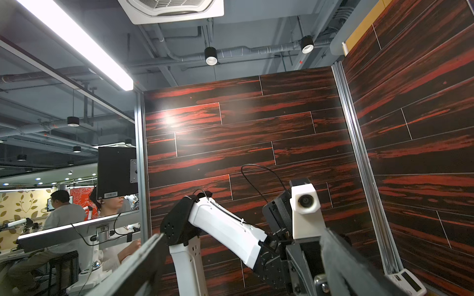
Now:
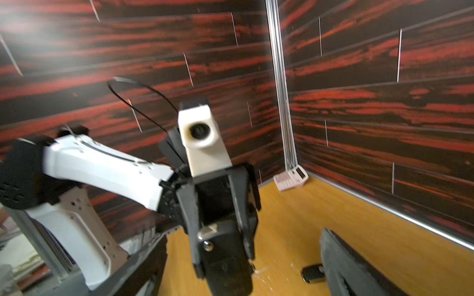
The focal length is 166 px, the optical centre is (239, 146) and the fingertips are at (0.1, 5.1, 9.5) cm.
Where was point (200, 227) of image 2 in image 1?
[312, 276]
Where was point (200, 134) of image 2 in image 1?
[306, 203]
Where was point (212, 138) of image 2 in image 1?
[315, 207]
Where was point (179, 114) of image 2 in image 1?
[292, 188]
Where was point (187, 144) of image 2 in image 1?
[296, 209]
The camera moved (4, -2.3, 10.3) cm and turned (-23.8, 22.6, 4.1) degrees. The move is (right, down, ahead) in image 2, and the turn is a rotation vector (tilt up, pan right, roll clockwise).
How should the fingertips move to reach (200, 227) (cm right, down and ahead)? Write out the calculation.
Match in image 1: (312, 276)
Lens distortion: small, but non-square pixels can throw off triangulation
Depth ~ 13.8 cm
Right of the camera ~ -3.3 cm
Down from the camera ~ 6.3 cm
Offset = (right, down, depth) - fingertips = (-3.3, 6.3, 13.8) - (0.1, 5.1, 9.5) = (-3.4, 1.2, 4.3) cm
Between the fingers? no
